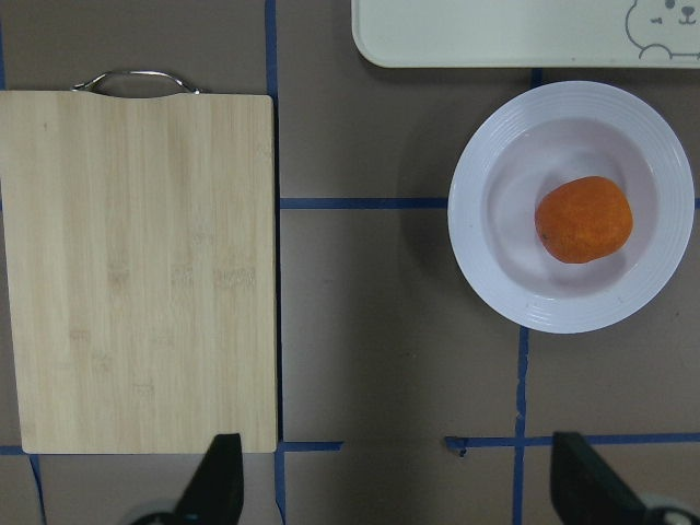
quick q: the spot at pixel [599, 222] under 0.9 m from the cam?
=> Yes.
How far is the spot at pixel [303, 228] from me, looking through this camera?
=> 0.472 m.
How far does the spot at pixel [12, 26] lie from the point of view of this shot?
=> 0.441 m.
